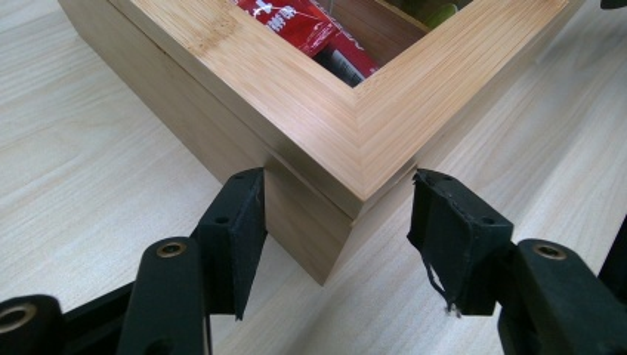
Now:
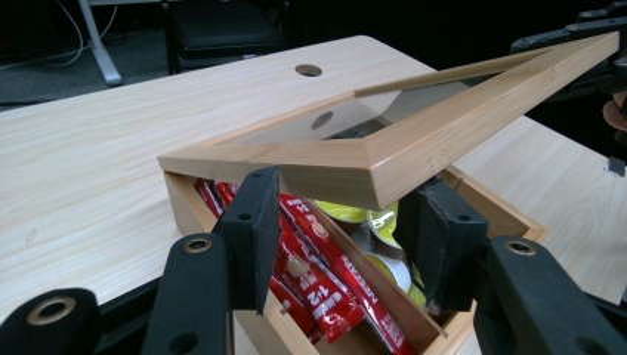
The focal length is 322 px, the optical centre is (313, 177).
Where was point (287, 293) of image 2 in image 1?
hidden
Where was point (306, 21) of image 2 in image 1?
out of view
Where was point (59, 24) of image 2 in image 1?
out of view
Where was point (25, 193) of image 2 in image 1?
out of view
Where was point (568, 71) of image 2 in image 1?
out of view
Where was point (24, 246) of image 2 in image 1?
out of view
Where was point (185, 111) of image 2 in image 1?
out of view
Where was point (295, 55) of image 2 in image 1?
out of view
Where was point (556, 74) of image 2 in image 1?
out of view
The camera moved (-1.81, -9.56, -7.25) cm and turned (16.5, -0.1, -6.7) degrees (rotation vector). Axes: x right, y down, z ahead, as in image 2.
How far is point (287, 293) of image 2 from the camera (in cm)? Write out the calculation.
Same point in image 1: hidden, so can't triangulate
Depth: about 20.6 cm
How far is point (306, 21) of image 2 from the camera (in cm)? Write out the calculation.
Same point in image 1: out of view, so can't triangulate
Depth: about 175.8 cm
